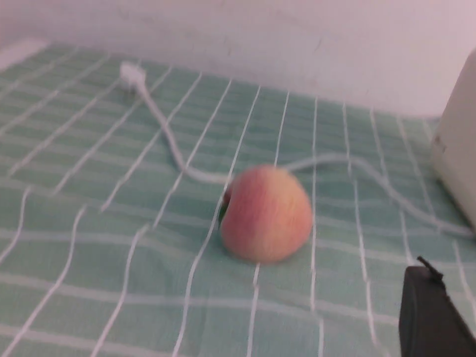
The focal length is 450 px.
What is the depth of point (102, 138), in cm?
47.3
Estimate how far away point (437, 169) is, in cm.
55.1
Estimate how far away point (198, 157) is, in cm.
48.3
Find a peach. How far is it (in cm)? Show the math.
Position in the image: (266, 212)
Edge pixels: (266, 164), (266, 264)
Apparent size = 264 − 164 = 100 px
Physical size ≈ 7.9 cm
Distance from the camera = focal length × physical size ÷ apparent size = 450 × 7.9 ÷ 100 = 35.5 cm
